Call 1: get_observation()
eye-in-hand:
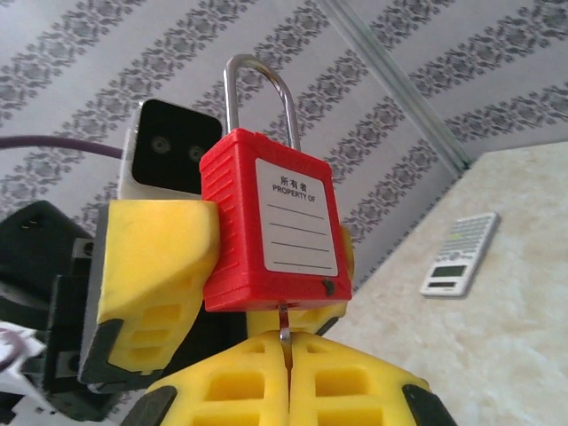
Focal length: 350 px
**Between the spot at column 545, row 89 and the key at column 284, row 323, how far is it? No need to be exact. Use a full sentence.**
Between the key at column 284, row 323 and the spot at column 545, row 89, the distance is 67 cm.

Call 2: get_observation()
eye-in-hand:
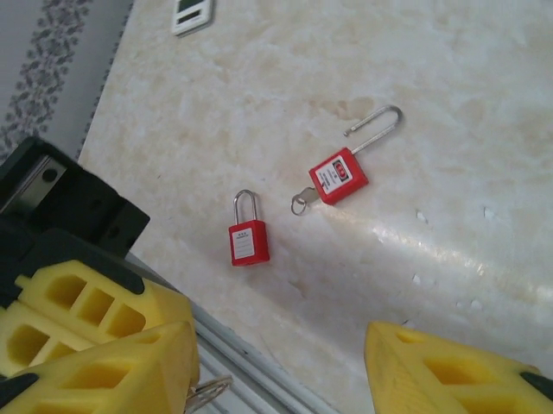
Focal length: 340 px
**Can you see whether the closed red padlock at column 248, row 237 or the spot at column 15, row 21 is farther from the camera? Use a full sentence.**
Of the two, the closed red padlock at column 248, row 237 and the spot at column 15, row 21, the farther is the spot at column 15, row 21.

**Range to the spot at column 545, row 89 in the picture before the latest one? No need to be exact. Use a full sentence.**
Measured from the camera, the spot at column 545, row 89 in the picture before the latest one is 56 cm away.

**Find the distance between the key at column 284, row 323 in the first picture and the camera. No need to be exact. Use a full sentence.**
The range from the camera to the key at column 284, row 323 in the first picture is 9 cm.

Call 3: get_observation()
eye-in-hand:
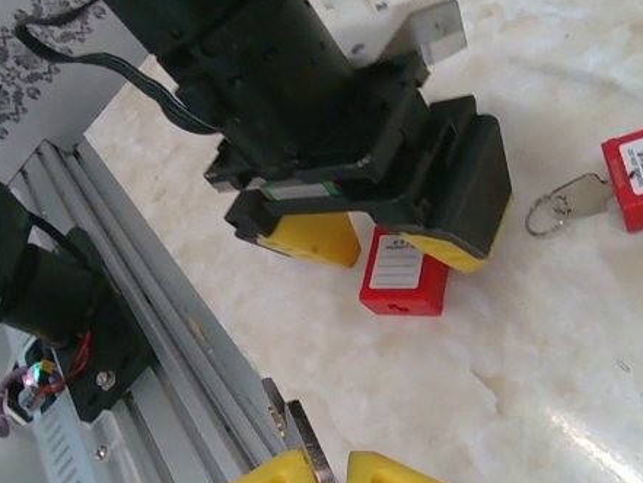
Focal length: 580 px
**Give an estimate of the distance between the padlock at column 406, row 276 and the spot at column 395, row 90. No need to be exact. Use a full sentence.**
Going straight from the padlock at column 406, row 276 to the spot at column 395, row 90 covers 10 cm.

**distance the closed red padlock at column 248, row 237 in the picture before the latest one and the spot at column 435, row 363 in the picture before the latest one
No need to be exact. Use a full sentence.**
The direct distance between the closed red padlock at column 248, row 237 in the picture before the latest one and the spot at column 435, row 363 in the picture before the latest one works out to 31 cm.

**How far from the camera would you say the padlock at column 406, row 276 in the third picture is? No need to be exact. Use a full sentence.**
Looking through the camera, the padlock at column 406, row 276 in the third picture is about 28 cm away.

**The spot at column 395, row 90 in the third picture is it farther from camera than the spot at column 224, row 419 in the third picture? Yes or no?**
no

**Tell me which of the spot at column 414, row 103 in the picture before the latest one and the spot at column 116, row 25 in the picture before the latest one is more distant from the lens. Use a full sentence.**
Checking the spot at column 414, row 103 in the picture before the latest one against the spot at column 116, row 25 in the picture before the latest one, the farther from the camera turns out to be the spot at column 116, row 25 in the picture before the latest one.

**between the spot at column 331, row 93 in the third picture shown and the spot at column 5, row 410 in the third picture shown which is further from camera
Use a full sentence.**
Between the spot at column 331, row 93 in the third picture shown and the spot at column 5, row 410 in the third picture shown, the object deeper in the scene is the spot at column 5, row 410 in the third picture shown.

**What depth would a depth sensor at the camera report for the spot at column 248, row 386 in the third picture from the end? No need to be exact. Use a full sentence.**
The estimated depth of the spot at column 248, row 386 in the third picture from the end from the camera is 7 cm.

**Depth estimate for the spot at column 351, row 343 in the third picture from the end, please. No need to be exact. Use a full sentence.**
Relative to the camera, the spot at column 351, row 343 in the third picture from the end sits at a depth of 61 cm.

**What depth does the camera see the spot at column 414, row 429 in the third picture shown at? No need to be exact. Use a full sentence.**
The camera's distance to the spot at column 414, row 429 in the third picture shown comes out to 26 cm.

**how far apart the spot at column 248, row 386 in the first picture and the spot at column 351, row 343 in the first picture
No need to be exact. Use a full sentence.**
The real-world distance between the spot at column 248, row 386 in the first picture and the spot at column 351, row 343 in the first picture is approximately 59 cm.

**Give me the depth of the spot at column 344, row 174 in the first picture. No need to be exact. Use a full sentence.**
The camera sees the spot at column 344, row 174 in the first picture at a depth of 80 cm.

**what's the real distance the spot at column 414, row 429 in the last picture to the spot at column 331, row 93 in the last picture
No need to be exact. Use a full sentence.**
The direct distance between the spot at column 414, row 429 in the last picture and the spot at column 331, row 93 in the last picture works out to 16 cm.

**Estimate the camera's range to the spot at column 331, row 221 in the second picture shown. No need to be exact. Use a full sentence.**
The camera's distance to the spot at column 331, row 221 in the second picture shown comes out to 34 cm.

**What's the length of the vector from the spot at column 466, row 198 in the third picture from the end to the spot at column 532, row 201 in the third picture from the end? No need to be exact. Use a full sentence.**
The distance of the spot at column 466, row 198 in the third picture from the end from the spot at column 532, row 201 in the third picture from the end is about 15 cm.

